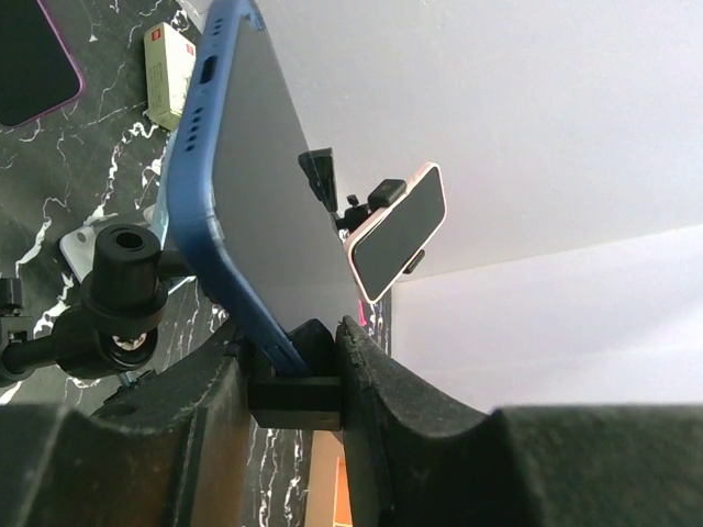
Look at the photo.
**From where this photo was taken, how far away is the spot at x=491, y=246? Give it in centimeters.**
105.4 centimeters

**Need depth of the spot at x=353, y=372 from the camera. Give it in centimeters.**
9.8 centimeters

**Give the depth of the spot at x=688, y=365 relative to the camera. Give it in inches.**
32.8 inches

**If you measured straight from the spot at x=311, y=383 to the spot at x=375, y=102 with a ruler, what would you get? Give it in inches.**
27.8 inches

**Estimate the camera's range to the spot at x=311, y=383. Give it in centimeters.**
11.1 centimeters

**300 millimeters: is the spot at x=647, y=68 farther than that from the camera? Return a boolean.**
true

